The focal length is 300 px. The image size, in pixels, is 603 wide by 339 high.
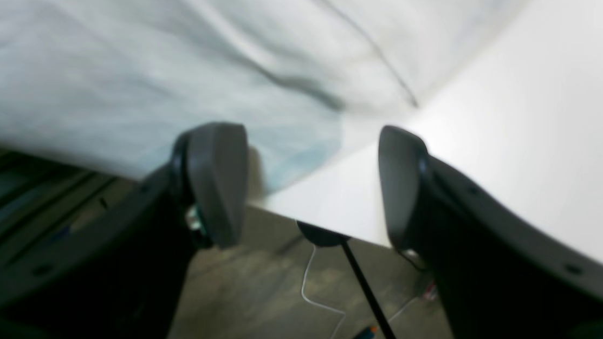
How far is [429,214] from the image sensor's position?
0.081 m

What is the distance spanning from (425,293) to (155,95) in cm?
124.2

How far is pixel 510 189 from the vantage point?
0.502ft

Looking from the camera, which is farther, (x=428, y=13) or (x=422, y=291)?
(x=422, y=291)

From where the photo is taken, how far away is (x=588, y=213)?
0.168 m

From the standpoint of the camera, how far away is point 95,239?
2.46 inches

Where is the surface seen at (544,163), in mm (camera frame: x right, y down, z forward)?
(127, -3, 150)

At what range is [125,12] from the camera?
0.328ft

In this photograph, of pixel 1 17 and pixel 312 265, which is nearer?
pixel 1 17

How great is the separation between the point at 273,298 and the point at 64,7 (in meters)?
1.075

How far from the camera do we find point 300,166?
130mm

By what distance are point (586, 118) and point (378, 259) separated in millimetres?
966

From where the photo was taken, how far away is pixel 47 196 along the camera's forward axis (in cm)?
23.1

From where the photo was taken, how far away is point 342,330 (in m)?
1.147

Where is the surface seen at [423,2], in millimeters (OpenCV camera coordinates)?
(48, -66, 114)

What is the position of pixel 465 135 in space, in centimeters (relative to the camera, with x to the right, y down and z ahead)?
(7.7, -1.6, 13.7)

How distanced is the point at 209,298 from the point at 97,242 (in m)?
1.053

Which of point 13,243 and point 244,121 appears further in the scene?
point 13,243

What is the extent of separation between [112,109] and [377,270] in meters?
1.074

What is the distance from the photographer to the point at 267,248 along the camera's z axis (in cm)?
97.5

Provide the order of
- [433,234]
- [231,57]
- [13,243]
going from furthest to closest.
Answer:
[13,243] > [231,57] > [433,234]

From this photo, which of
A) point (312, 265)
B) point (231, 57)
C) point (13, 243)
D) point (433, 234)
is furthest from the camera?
point (312, 265)

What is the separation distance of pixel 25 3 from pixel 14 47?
1.5 cm
